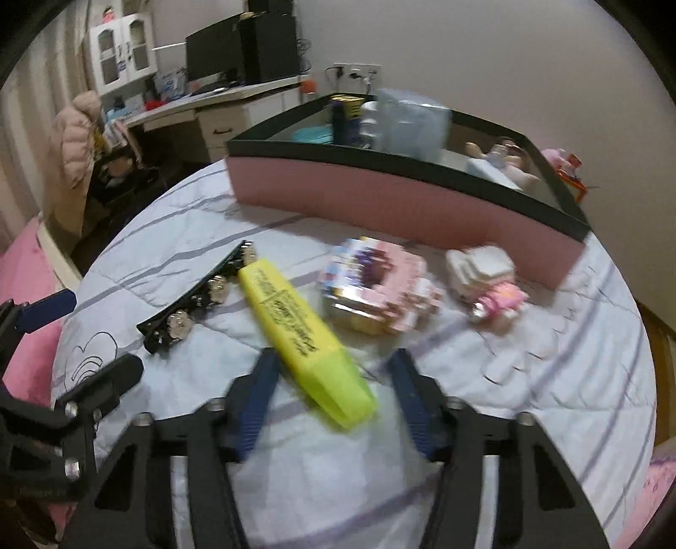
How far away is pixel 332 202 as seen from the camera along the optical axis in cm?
17.5

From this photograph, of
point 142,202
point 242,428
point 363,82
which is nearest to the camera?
point 242,428

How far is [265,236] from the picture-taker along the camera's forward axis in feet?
0.577

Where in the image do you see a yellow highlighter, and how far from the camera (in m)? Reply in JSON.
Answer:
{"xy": [291, 321], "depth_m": 0.118}

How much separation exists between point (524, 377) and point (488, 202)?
0.329 feet

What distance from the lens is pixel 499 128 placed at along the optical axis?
9.48 inches

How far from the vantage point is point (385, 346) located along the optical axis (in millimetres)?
123

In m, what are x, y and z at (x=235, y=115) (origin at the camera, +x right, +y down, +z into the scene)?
(-0.386, -0.688, 0.811)

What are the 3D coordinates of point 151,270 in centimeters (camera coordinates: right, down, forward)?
(-13.2, -1.4, 15.7)

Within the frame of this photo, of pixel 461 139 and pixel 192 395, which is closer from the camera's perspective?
pixel 192 395

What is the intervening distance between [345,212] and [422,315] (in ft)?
0.306

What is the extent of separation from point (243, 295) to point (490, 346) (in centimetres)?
14.0

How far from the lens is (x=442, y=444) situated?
61 mm

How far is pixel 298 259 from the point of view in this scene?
160 millimetres

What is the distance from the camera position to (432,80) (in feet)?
2.726

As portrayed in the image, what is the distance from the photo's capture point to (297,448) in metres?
0.092

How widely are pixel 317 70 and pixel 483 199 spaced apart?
1.386m

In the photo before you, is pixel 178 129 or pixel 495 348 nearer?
pixel 495 348
